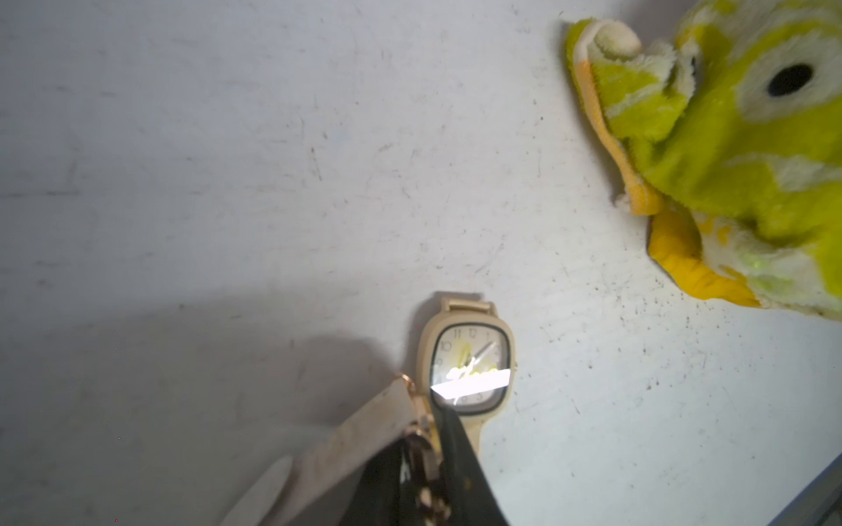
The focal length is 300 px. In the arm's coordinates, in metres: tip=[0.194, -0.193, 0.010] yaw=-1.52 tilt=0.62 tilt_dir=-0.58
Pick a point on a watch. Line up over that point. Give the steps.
Watch: at (468, 369)
Where the gripper would land: (414, 417)
Offset right in the image: about 0.015 m
Offset up in the image: about 0.016 m
Image right, in the arm's axes = (cos(yaw), sin(yaw)) = (cos(-1.52), sin(-1.52)) = (0.051, -0.999)
Image up, in the arm's axes = (-sin(yaw), cos(yaw)) = (0.999, 0.051)
Move = offset right * image right + offset up * image up = 0.015 * (0.051, -0.999) + 0.016 * (0.999, 0.051) = (0.017, -0.014) m
Goal = tip + move = (0.194, -0.193) + (0.017, -0.014) = (0.211, -0.207) m
Distance to move = sqrt(0.017^2 + (-0.014)^2) = 0.022 m
Lined up before the move (within 0.02 m)? 0.022 >= 0.02, so no
